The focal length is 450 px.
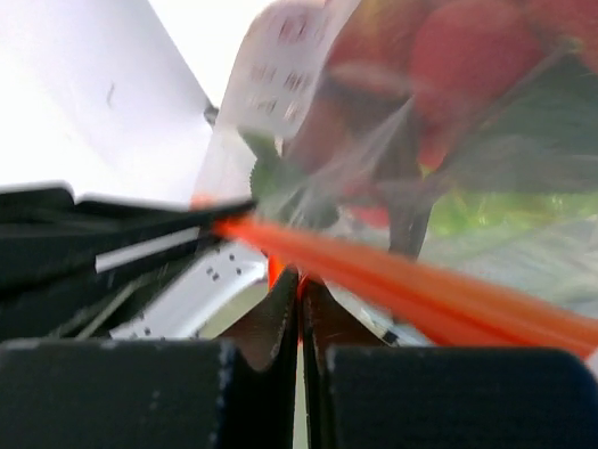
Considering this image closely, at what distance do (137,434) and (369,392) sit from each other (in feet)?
0.06

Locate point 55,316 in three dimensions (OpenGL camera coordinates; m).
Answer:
(-0.074, -0.028, -0.134)

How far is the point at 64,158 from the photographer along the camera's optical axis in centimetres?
68.4

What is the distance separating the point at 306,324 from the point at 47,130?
0.69 metres

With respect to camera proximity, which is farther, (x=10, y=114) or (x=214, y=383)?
(x=10, y=114)

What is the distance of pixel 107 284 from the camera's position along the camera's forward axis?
0.14m

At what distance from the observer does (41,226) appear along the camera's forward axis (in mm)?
137

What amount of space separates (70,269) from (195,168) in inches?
28.38

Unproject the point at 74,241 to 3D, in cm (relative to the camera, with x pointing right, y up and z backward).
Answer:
(-6.7, -0.5, -13.3)

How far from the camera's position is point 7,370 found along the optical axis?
1.32 inches

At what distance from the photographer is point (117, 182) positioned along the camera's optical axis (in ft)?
2.46

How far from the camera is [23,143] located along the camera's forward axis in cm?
64.1

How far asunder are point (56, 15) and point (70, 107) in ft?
0.41

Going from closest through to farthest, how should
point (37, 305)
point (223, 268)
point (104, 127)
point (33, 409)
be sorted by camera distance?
point (33, 409)
point (37, 305)
point (223, 268)
point (104, 127)

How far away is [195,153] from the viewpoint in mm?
824

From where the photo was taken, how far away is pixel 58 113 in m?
0.66

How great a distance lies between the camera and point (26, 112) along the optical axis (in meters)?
0.63

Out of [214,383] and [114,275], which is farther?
[114,275]

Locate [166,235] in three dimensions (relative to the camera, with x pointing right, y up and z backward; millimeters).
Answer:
(-44, -4, -147)

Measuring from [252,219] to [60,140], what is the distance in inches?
24.67

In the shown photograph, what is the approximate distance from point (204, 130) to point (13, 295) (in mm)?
724

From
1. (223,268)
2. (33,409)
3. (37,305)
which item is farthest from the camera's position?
(223,268)
